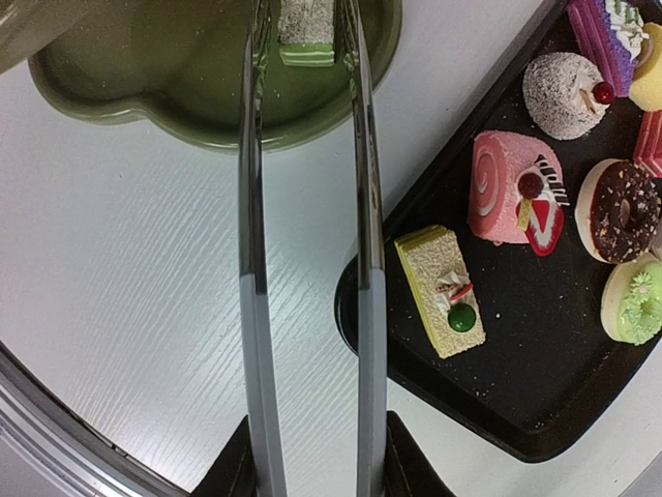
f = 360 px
1. what's the x/y/z offset of the green cake from the fingertips in cm? camera axes: x right, y forward, z up
(-0.7, 4.6, 15.1)
